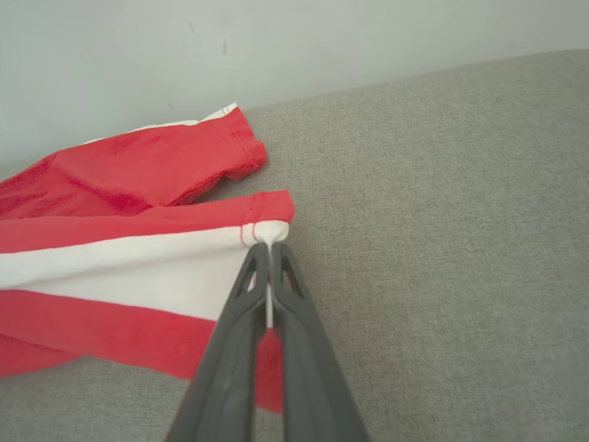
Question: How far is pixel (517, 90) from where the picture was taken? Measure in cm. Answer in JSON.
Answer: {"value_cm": 25}

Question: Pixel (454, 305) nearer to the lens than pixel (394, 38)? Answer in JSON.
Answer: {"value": true}

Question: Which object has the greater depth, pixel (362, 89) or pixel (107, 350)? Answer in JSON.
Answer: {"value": "pixel (362, 89)"}

